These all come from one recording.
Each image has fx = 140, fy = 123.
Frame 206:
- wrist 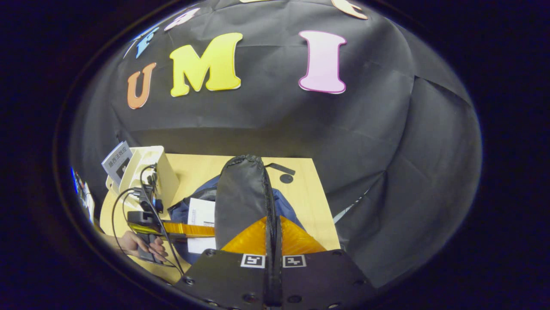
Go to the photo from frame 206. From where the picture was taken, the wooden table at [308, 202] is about 21 inches away.
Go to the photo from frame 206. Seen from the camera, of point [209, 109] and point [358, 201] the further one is point [358, 201].
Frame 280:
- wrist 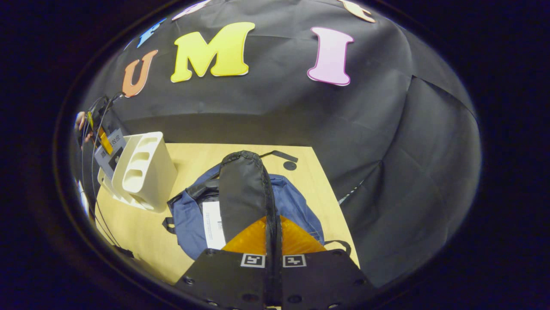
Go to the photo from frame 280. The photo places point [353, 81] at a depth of 16 inches.
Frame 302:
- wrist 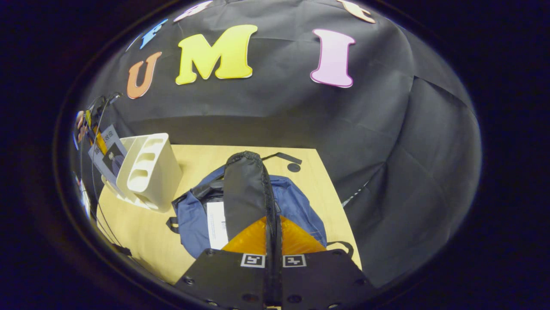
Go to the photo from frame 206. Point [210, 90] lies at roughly 19 inches from the camera.
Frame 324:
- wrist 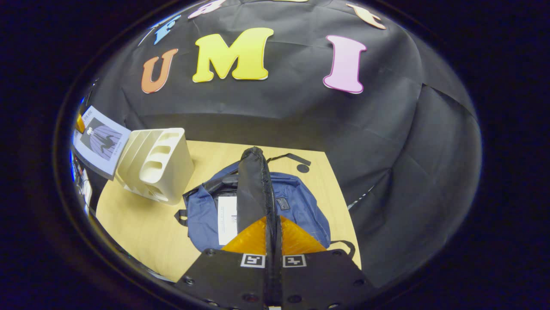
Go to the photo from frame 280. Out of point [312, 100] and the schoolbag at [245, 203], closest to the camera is the schoolbag at [245, 203].
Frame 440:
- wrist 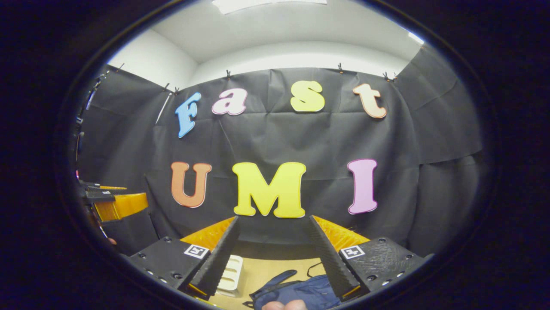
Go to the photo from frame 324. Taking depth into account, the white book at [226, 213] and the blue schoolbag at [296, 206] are 9 inches apart.
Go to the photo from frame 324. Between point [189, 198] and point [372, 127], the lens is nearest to point [189, 198].
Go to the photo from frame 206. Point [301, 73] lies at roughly 16 inches from the camera.
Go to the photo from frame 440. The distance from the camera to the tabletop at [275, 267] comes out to 25 inches.
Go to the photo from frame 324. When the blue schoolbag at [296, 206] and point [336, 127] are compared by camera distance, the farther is point [336, 127].
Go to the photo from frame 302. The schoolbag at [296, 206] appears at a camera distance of 16 inches.
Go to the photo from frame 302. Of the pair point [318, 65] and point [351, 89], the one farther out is point [351, 89].
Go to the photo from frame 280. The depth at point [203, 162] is 23 inches.
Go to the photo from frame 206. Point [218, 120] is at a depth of 22 inches.
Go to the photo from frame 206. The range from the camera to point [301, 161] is 29 inches.
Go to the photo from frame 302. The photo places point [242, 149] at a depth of 27 inches.
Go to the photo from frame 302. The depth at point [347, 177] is 33 inches.
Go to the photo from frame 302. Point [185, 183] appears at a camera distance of 20 inches.
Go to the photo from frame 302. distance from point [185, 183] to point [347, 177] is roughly 36 inches
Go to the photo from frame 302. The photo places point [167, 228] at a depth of 13 inches.
